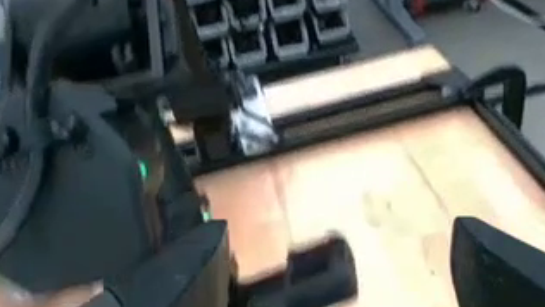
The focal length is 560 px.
1. Which lies at a shorter distance from the camera: the spot at pixel (75,81) or the spot at pixel (528,240)?
[1] the spot at pixel (75,81) [2] the spot at pixel (528,240)
[1]
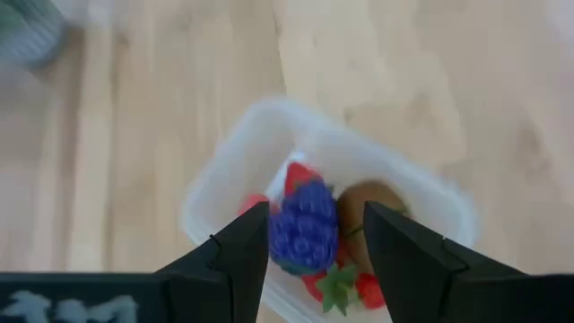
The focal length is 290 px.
2. Which lies at a shorter distance from the camera: the spot at pixel (305,292) or the spot at pixel (247,71)?
[1] the spot at pixel (247,71) [2] the spot at pixel (305,292)
[2]
